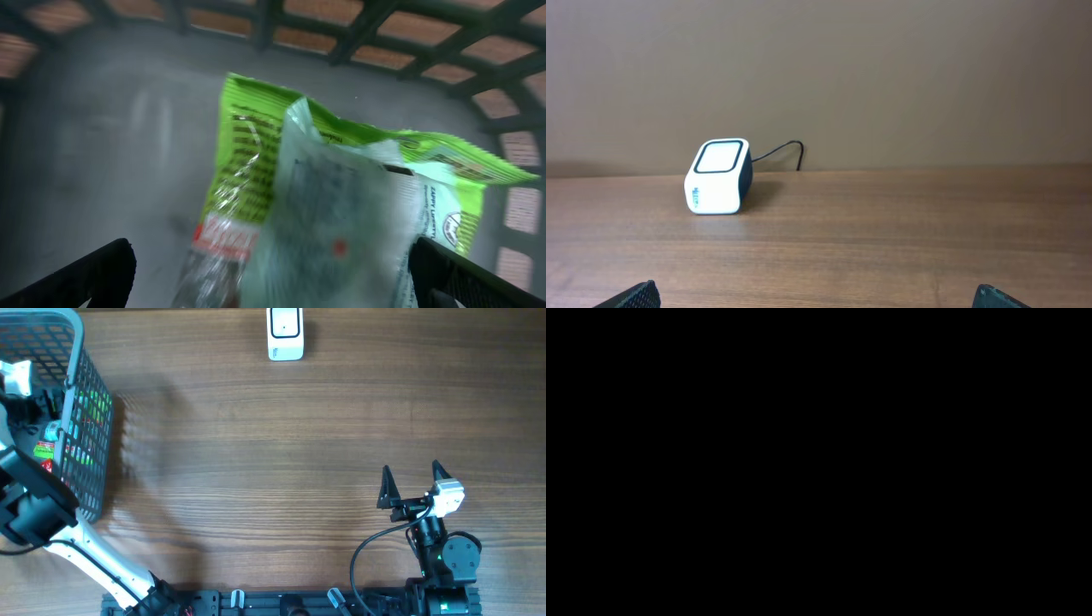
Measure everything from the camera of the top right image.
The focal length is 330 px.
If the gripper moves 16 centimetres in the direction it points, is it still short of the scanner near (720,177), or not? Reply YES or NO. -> YES
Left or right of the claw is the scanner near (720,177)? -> left
